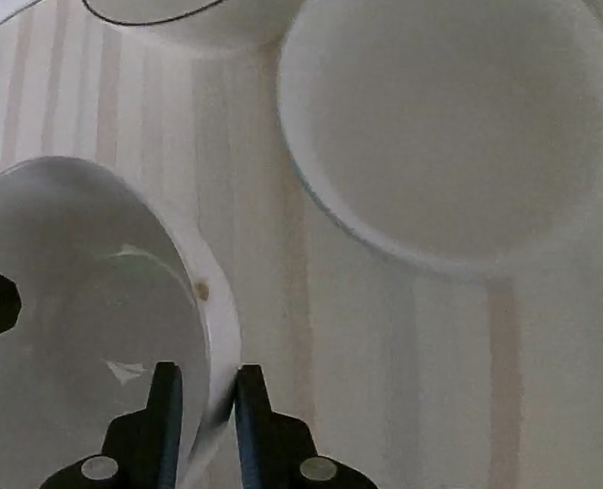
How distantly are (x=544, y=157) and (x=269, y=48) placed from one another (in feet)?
0.436

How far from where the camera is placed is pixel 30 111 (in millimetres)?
242

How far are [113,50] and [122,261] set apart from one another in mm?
140

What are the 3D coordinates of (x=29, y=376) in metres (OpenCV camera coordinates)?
(-0.100, 0.050, 0.150)

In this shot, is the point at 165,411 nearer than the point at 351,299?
Yes

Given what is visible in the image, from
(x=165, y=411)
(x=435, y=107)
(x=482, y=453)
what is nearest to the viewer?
(x=165, y=411)

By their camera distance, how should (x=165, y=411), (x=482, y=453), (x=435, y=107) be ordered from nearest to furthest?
(x=165, y=411) → (x=482, y=453) → (x=435, y=107)

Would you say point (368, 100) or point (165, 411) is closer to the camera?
point (165, 411)

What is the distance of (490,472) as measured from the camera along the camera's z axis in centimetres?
16.4

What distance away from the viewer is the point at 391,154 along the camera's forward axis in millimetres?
188

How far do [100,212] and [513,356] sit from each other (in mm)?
165

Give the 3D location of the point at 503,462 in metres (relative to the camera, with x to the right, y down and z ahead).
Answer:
(0.086, 0.085, 0.163)

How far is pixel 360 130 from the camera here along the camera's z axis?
0.190 meters

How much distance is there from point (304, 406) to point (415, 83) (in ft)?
0.468

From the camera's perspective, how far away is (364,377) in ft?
0.596

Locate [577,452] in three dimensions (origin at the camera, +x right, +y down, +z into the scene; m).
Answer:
(0.119, 0.082, 0.156)

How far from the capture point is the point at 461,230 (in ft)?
0.589

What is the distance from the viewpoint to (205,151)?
0.689ft

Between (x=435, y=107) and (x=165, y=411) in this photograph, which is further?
(x=435, y=107)

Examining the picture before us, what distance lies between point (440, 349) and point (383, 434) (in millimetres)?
41

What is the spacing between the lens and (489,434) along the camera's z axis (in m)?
0.166

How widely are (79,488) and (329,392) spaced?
0.429ft

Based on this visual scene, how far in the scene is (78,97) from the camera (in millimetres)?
234
